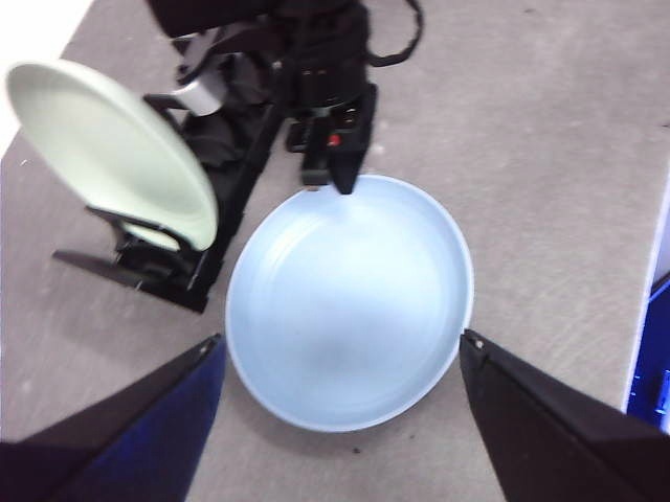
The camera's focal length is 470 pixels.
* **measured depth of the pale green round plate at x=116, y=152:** 42 cm
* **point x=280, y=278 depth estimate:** 41 cm
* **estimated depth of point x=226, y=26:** 30 cm
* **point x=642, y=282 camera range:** 31 cm
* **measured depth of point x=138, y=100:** 33 cm
